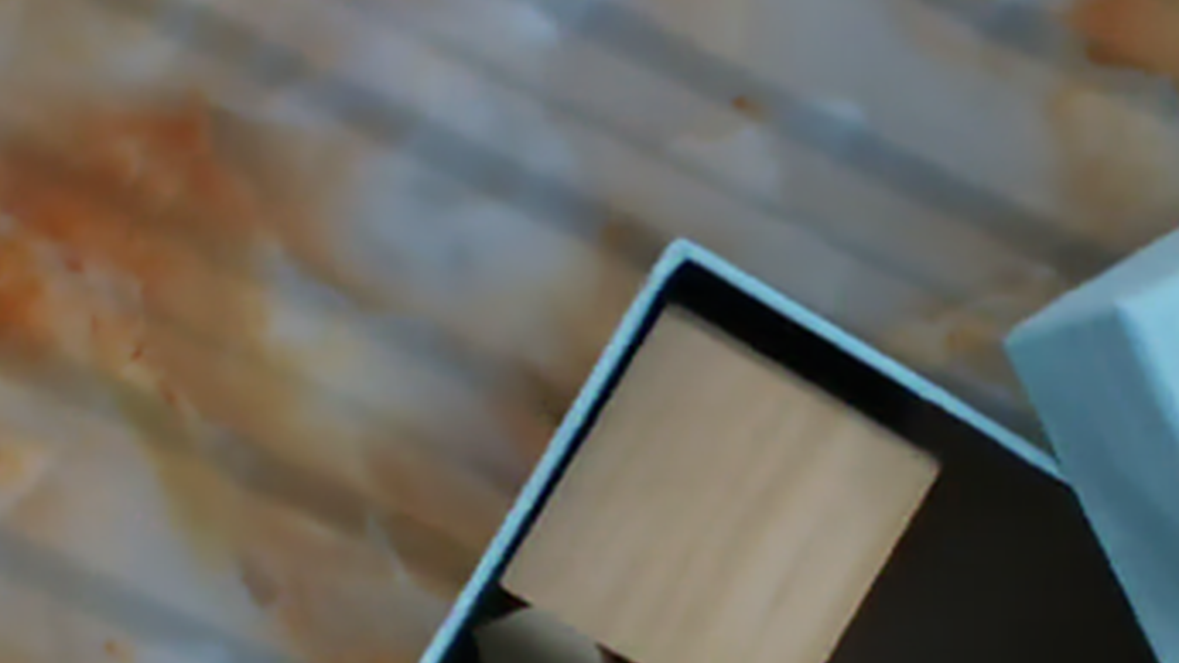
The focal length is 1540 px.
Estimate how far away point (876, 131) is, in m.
0.337
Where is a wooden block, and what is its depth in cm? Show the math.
Pixel: (719, 528)
Endpoints: (637, 662), (803, 383)
Span in the image = √((803 − 637)² + (662 − 383)²) = 325 px
True span ≈ 5.8 cm
Depth = focal length × true span / span in the image = 1540 × 5.8 / 325 = 27.5 cm
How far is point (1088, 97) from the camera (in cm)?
33.8
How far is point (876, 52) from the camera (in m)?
0.336
